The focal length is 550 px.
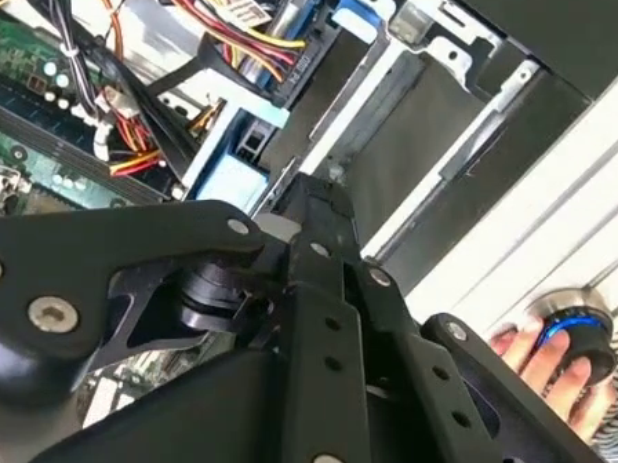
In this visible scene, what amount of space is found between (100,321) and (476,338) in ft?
0.26

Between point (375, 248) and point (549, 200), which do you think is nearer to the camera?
point (375, 248)

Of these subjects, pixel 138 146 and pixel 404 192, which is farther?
pixel 138 146

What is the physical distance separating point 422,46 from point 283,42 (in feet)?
0.17

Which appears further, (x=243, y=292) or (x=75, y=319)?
(x=243, y=292)

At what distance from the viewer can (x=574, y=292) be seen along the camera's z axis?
452 millimetres

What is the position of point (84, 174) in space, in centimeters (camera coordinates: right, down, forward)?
(-15.4, -3.9, 36.9)

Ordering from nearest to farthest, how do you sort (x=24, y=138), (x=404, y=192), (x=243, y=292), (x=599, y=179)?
(x=243, y=292)
(x=404, y=192)
(x=24, y=138)
(x=599, y=179)

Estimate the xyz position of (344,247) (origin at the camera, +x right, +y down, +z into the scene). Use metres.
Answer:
(0.009, 0.004, 0.139)

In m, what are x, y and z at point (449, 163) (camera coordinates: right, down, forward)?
(0.053, -0.026, 0.212)

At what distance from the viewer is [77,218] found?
8.8 cm

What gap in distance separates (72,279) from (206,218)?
3.7 cm

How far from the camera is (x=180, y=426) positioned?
0.07m

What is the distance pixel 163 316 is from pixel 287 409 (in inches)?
1.77

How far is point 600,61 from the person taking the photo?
188 mm

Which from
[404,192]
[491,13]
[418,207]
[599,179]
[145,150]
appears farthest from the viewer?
[599,179]

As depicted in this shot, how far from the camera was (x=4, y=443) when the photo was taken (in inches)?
2.37

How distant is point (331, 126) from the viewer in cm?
21.7

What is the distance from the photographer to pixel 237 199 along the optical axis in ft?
0.75

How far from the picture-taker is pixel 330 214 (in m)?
0.15

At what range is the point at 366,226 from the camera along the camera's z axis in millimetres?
308

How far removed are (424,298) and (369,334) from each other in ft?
1.19

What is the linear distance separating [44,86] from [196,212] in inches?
11.12
